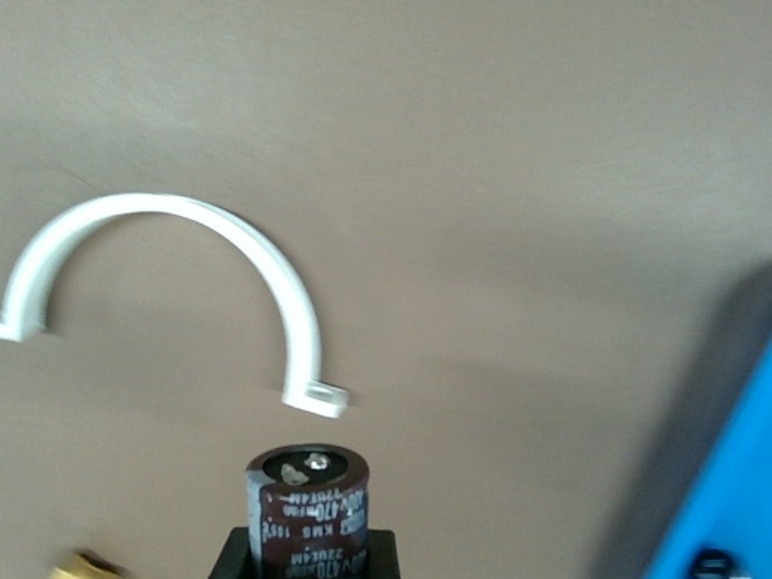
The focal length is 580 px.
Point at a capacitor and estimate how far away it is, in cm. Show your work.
Location: (310, 572)
Edge pixels: (257, 578), (367, 577)
Apparent span = √((367 - 257)² + (578 - 577)²) = 110 px
Physical span ≈ 2.6 cm
Depth = focal length × physical span / apparent span = 580 × 2.6 / 110 = 13.7 cm
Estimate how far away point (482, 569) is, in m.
0.35
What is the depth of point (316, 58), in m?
0.27
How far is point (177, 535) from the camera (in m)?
0.36
